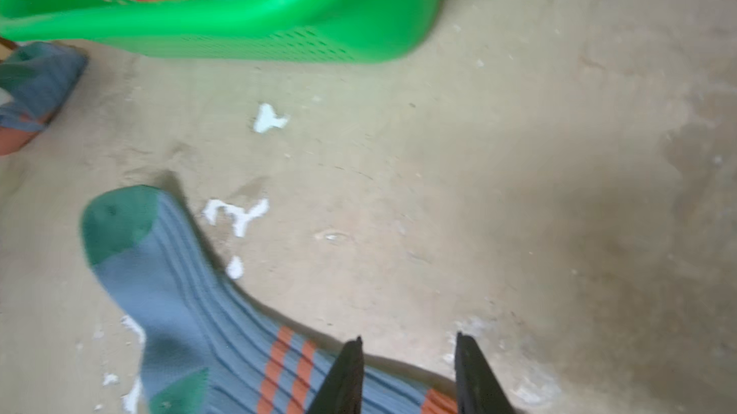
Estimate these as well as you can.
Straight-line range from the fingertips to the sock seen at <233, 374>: 6.1 in.
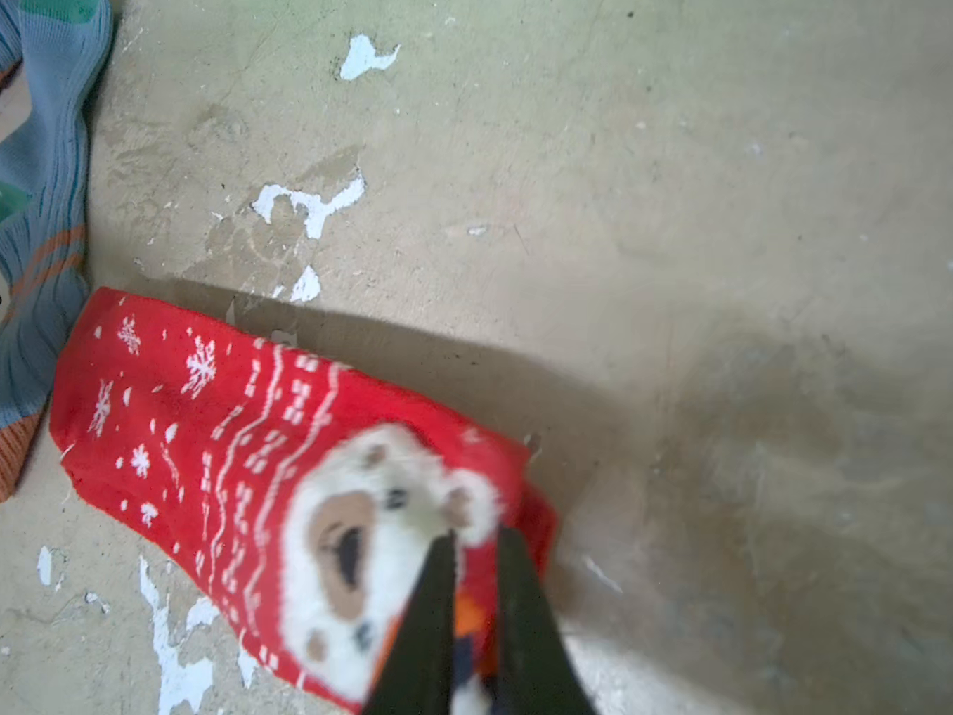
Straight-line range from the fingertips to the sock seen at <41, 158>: 14.5 in.
